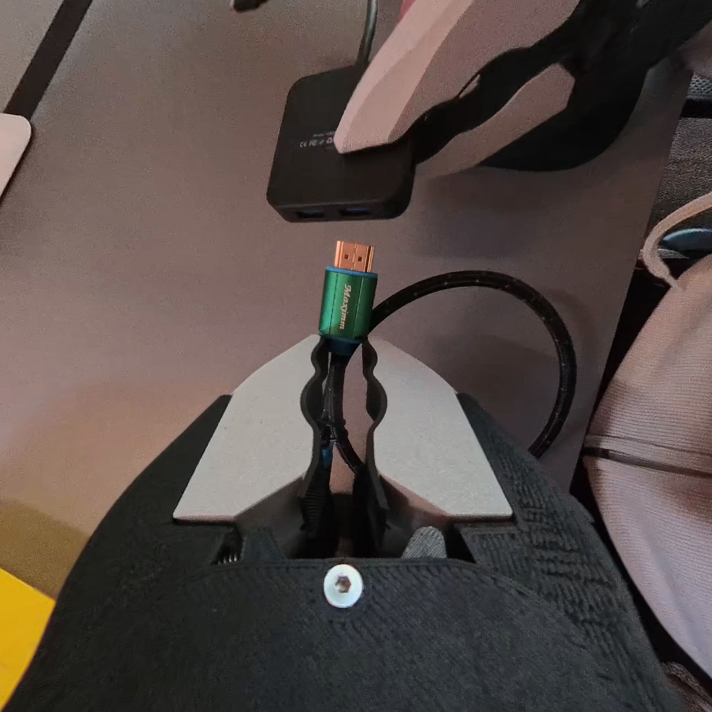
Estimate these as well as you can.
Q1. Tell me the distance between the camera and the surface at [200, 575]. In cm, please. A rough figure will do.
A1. 5

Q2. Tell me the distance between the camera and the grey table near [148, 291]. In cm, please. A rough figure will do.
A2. 26

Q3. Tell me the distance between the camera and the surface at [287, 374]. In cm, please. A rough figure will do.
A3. 10

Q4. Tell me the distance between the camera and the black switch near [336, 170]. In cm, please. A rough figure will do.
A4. 13

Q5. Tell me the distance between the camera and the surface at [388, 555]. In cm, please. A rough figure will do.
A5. 17

